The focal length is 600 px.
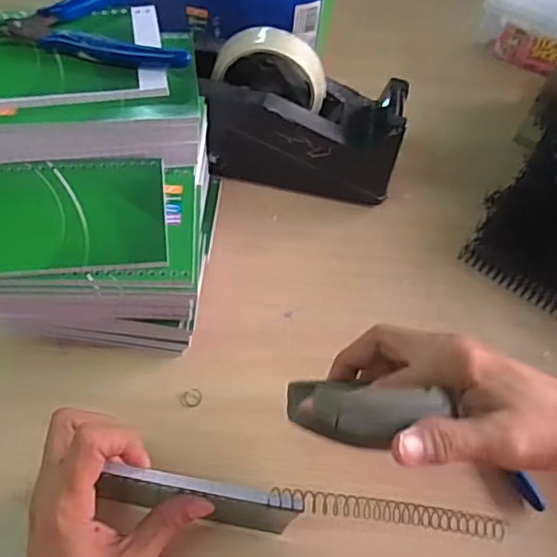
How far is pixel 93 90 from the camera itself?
0.35 meters

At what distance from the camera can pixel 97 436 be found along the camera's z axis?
304 millimetres

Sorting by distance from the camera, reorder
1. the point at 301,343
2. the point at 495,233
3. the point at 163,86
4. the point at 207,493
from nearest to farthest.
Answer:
the point at 207,493, the point at 163,86, the point at 301,343, the point at 495,233

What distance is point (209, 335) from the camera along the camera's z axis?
45.4cm

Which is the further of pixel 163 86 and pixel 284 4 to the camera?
pixel 284 4

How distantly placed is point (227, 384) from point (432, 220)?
0.24 meters

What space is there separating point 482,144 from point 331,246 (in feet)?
0.67

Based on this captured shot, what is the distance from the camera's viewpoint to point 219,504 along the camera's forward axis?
38.5 cm

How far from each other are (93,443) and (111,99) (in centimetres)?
19.8

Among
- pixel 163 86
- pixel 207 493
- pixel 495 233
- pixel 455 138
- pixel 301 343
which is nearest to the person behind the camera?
pixel 207 493

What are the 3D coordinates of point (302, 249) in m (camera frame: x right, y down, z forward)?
(0.019, -0.025, 0.503)

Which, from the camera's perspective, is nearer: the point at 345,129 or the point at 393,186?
the point at 345,129

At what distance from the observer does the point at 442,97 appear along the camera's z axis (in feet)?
2.05

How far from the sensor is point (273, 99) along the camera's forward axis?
45.8cm

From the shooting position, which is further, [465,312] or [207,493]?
[465,312]

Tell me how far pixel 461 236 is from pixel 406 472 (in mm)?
208

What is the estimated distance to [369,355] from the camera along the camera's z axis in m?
0.36

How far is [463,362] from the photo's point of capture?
1.004ft

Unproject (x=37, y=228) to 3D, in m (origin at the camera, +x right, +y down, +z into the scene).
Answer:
(-0.142, -0.029, 0.342)

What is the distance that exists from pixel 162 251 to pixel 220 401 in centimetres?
13.6

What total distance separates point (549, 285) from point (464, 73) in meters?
0.27

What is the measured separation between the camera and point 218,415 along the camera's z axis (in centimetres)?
42.4

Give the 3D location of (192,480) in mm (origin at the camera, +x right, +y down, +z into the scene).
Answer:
(-47, 109, 323)
